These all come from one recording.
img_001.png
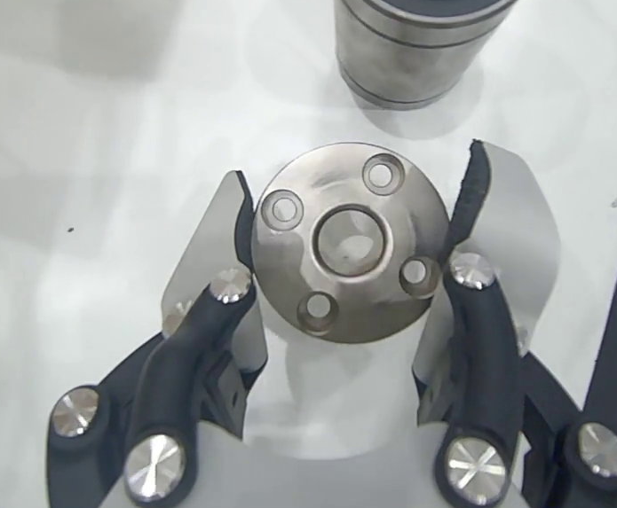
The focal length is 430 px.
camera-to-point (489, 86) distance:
151 millimeters.
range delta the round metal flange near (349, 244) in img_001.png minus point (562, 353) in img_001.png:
-29 millimeters.
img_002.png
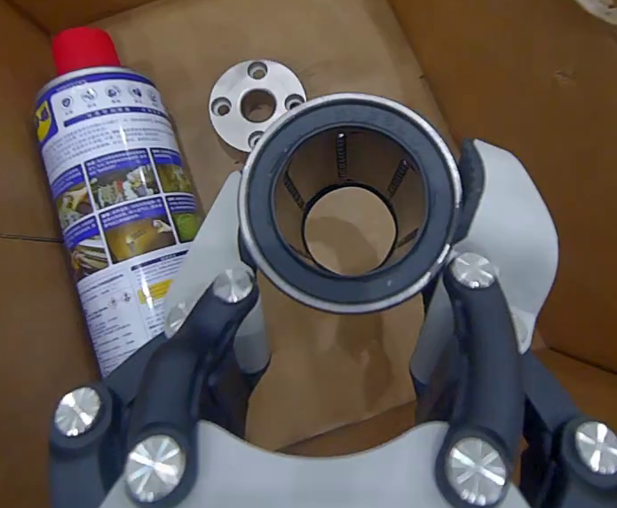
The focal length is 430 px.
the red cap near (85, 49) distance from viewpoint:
204 millimeters.
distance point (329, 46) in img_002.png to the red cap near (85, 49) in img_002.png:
135 millimeters.
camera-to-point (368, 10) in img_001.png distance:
92 millimeters.
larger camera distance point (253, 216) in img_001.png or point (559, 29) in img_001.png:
Point (559, 29) in img_001.png.
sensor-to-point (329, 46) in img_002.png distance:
248 millimeters.
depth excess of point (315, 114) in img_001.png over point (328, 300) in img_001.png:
35 millimeters.
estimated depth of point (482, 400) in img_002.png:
68 millimeters.
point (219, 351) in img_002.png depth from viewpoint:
88 millimeters.
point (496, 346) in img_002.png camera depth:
75 millimeters.
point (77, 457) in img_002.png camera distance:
77 millimeters.
